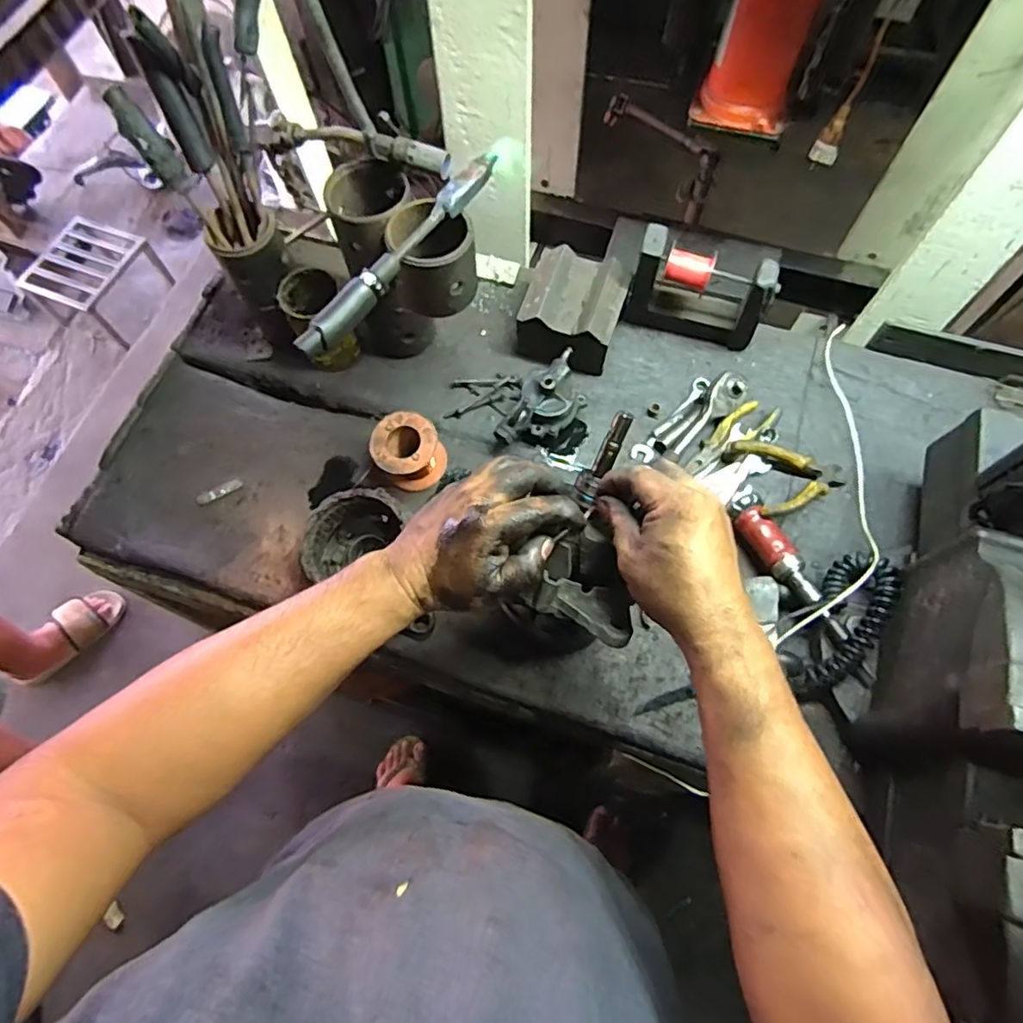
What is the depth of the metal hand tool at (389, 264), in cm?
58.0
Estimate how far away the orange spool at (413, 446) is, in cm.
73.6
